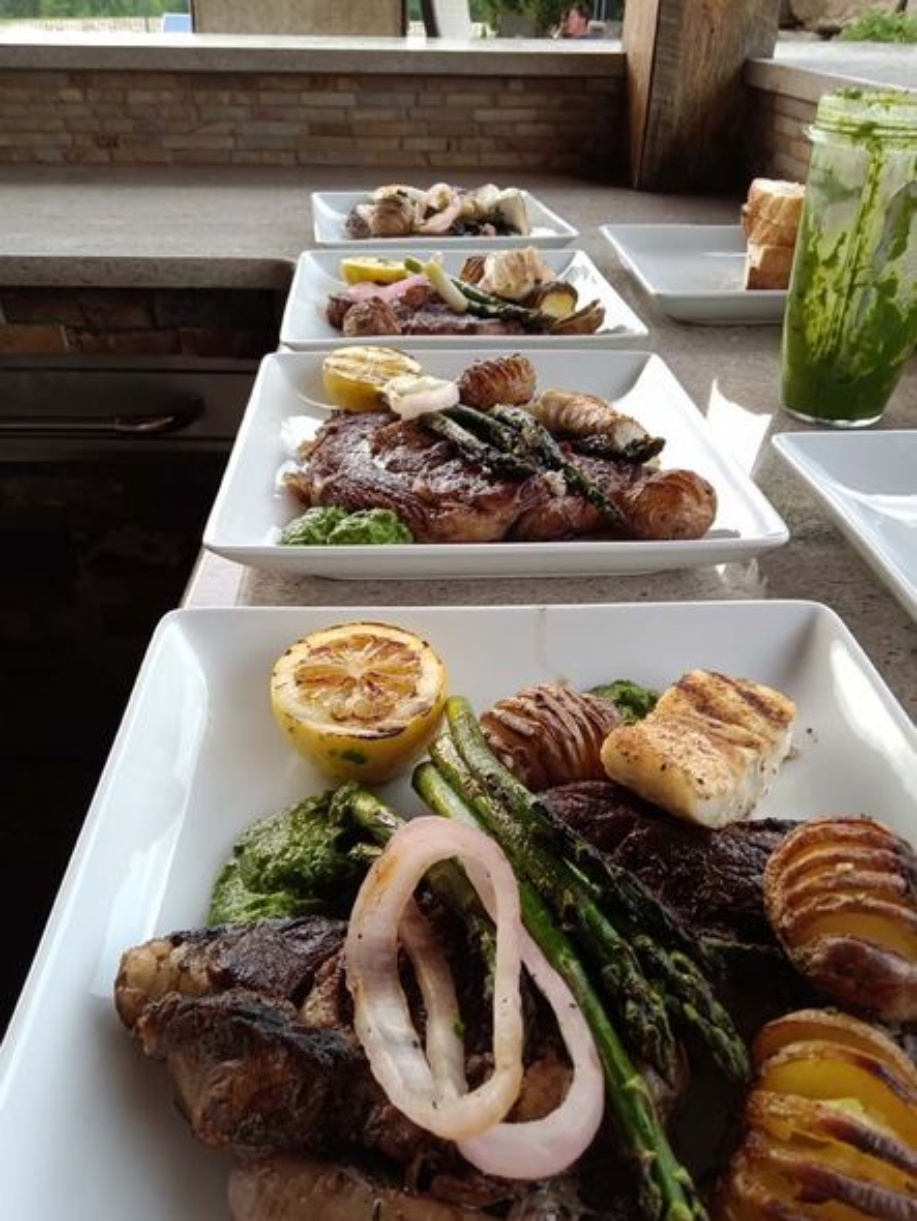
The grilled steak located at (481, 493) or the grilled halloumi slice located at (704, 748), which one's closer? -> The grilled halloumi slice.
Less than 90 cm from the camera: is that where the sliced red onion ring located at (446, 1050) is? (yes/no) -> Yes.
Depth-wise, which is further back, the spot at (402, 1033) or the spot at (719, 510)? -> The spot at (719, 510).
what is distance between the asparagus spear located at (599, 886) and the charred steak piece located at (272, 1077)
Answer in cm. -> 10.8 cm.
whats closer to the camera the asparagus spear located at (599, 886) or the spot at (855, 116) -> The asparagus spear located at (599, 886).
